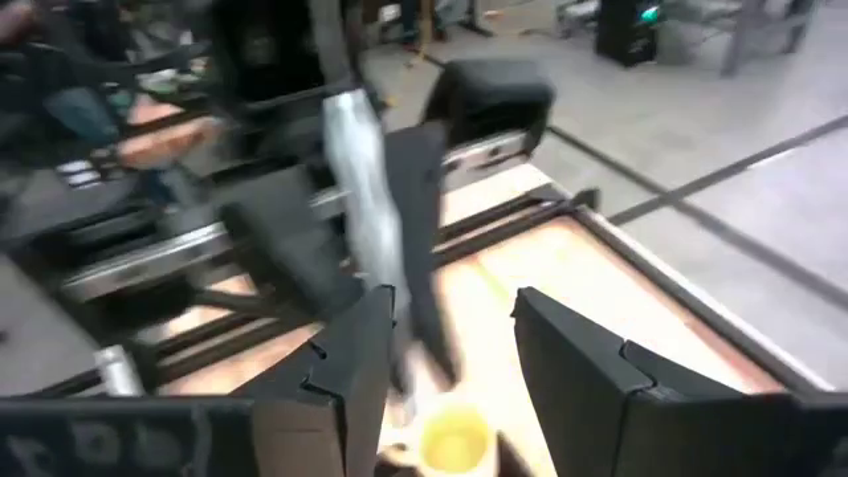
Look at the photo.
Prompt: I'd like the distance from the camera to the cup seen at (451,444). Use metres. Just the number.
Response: 0.434

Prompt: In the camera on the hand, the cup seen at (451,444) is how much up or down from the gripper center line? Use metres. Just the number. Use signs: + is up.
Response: -0.293

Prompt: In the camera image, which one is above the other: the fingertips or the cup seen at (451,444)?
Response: the fingertips

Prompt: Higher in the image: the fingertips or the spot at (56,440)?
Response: the fingertips

